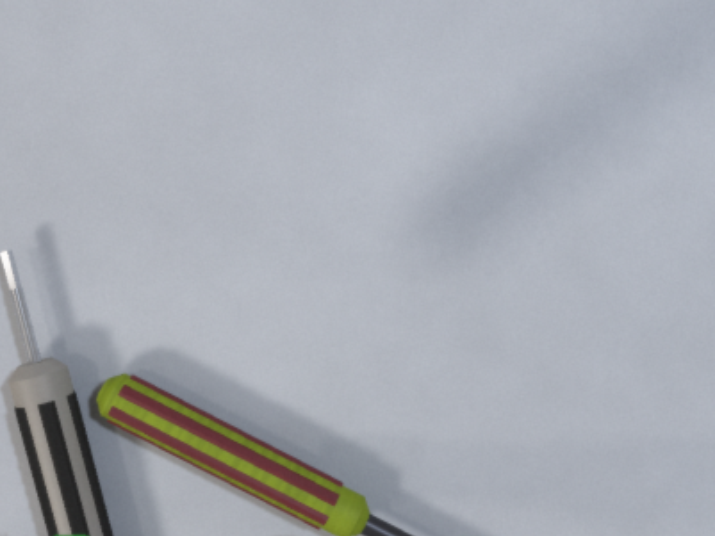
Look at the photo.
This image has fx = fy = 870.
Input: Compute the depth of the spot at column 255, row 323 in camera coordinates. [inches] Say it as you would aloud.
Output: nine inches
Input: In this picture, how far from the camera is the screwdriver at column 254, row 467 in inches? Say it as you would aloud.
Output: nine inches
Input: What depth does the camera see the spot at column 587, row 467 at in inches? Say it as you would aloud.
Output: nine inches
